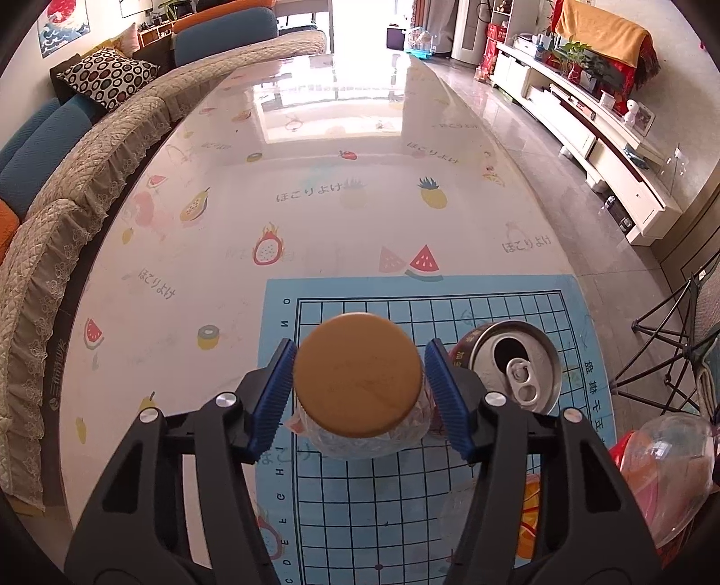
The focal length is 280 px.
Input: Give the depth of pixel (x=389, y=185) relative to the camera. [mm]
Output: Around 341 mm
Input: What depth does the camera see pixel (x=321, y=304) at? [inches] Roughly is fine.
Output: Around 10 in
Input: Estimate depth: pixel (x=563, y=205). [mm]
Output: Around 1022 mm
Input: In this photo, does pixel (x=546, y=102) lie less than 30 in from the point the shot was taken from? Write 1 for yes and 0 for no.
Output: 0
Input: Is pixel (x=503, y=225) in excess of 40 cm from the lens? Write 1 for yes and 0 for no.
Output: 0
